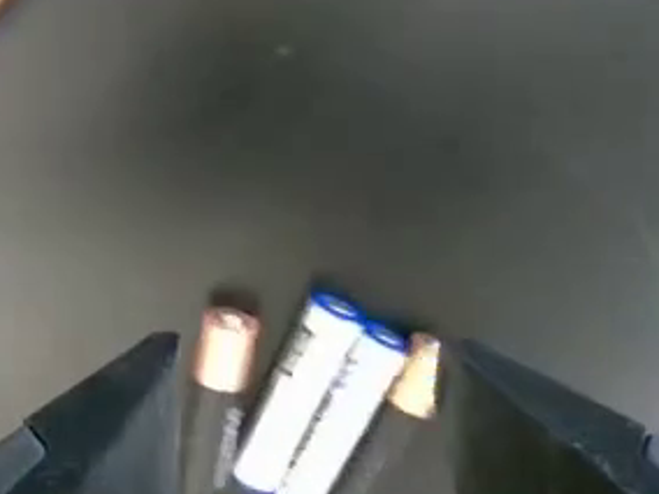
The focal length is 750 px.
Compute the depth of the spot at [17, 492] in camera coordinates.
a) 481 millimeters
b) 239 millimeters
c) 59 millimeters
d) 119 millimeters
c
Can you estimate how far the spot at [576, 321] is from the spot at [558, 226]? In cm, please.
2.0 centimeters.
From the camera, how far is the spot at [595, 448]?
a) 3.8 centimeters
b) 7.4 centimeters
b
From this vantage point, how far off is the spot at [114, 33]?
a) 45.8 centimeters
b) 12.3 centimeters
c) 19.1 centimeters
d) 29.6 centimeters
b
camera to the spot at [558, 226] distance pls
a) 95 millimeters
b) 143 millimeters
b
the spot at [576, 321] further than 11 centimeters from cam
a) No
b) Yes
b
